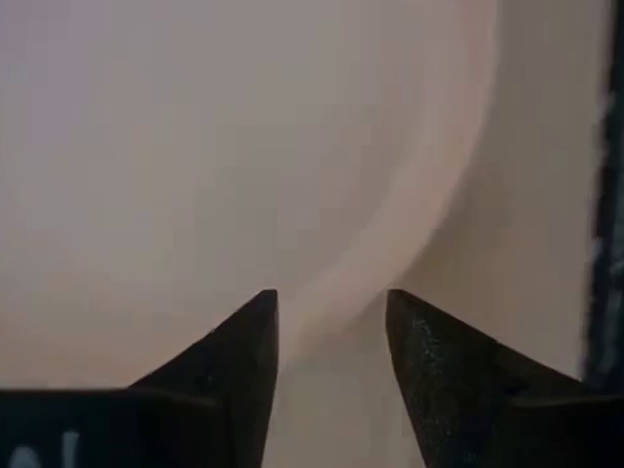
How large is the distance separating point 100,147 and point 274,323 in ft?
0.25

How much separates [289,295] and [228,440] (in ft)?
0.26

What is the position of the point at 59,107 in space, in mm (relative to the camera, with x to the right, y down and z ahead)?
(-74, -37, 120)

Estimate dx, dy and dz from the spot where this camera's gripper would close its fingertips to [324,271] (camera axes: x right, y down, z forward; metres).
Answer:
(-0.003, -0.008, 0.025)

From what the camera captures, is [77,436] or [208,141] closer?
[77,436]

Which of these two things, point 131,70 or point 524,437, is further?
point 131,70

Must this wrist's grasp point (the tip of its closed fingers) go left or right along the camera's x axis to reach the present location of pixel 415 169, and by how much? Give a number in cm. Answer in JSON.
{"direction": "right", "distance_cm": 2.5}

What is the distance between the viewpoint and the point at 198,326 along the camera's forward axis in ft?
0.44

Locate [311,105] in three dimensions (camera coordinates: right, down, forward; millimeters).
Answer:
(0, -38, 126)

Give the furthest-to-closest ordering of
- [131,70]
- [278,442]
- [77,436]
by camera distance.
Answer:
[278,442] > [131,70] > [77,436]

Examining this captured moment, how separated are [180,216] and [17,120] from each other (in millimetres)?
54

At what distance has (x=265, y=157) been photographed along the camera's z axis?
0.13m

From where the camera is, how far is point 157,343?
5.29 inches

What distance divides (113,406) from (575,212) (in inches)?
5.86

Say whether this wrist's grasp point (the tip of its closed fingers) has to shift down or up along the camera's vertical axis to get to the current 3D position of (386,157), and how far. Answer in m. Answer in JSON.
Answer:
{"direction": "up", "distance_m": 0.043}

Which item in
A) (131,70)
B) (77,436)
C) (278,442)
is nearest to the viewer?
(77,436)

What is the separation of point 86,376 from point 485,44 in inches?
6.40

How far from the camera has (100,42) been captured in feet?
0.39

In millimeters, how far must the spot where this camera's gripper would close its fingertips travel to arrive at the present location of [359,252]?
30

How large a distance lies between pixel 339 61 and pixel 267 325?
8.2 centimetres

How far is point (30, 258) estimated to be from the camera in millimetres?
126

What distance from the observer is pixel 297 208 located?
131 mm

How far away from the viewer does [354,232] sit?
13.4 centimetres

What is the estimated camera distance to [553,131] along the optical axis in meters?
0.13

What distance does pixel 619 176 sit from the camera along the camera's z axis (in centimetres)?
13.8

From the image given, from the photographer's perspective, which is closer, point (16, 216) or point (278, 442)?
point (16, 216)

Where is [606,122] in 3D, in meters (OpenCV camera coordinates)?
(0.093, -0.035, 0.135)
